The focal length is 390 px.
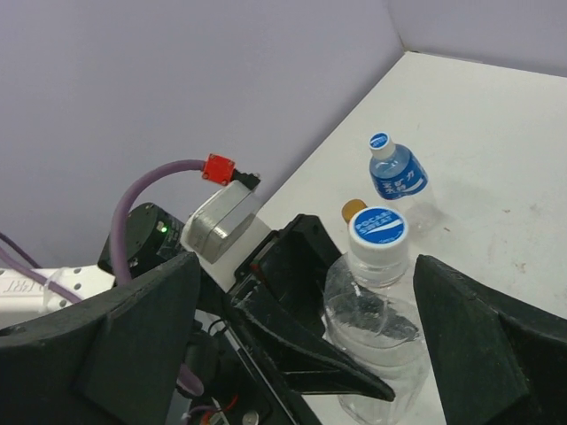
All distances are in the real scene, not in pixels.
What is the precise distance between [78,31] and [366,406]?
638 millimetres

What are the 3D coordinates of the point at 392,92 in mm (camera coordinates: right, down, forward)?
(253, -276, 866)

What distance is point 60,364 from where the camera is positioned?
0.230ft

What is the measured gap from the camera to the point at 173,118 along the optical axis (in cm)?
72.3

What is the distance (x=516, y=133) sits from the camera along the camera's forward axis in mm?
628

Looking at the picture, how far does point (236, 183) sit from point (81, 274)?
24.4cm

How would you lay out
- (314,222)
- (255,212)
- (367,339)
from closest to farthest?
(367,339)
(255,212)
(314,222)

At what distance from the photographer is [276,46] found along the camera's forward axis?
76.6 cm

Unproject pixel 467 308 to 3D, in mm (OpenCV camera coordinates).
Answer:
(47, 25, 95)

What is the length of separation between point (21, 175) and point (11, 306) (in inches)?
12.90

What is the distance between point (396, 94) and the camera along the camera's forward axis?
2.816 ft

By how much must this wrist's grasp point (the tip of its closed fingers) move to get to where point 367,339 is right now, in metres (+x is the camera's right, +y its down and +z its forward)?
(0.042, 0.059, 0.079)

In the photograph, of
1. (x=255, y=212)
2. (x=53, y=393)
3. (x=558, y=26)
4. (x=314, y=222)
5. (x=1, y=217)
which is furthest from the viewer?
(x=1, y=217)

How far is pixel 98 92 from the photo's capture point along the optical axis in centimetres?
64.4

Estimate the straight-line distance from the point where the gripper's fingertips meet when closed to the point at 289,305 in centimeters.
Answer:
14.4

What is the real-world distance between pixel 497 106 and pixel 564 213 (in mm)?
260

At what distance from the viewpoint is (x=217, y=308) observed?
1.047ft

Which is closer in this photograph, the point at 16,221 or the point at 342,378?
the point at 342,378

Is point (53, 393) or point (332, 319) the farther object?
point (332, 319)

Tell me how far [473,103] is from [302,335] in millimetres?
655

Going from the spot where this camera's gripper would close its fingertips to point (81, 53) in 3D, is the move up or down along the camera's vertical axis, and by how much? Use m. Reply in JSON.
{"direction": "up", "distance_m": 0.262}

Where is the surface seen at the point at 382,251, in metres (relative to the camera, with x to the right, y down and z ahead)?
(0.046, 0.018, 0.176)

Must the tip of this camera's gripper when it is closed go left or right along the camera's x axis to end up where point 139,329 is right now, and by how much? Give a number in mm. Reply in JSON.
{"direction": "left", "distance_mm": 45}

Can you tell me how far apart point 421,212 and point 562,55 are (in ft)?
1.201

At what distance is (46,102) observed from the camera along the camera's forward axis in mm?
614

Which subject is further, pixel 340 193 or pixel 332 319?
pixel 340 193

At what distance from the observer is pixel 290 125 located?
861 mm
